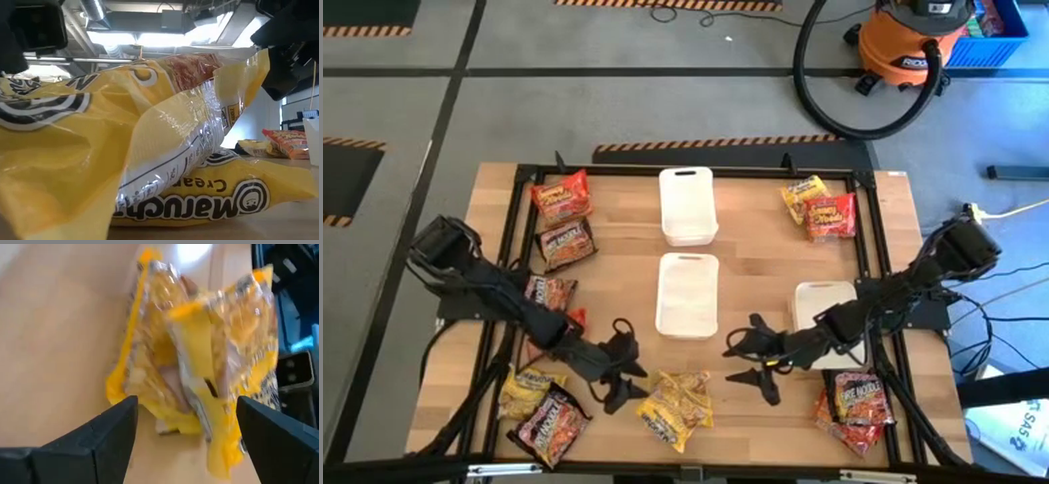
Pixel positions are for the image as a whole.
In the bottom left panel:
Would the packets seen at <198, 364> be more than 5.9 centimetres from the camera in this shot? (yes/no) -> yes
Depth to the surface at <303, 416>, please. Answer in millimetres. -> about 219 millimetres
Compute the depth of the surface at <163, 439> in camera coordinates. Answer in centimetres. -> about 16.5 centimetres
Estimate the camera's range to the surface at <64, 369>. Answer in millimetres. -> about 142 millimetres
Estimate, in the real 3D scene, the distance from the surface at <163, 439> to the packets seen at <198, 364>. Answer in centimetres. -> about 7.1 centimetres
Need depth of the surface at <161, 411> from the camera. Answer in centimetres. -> about 13.9 centimetres
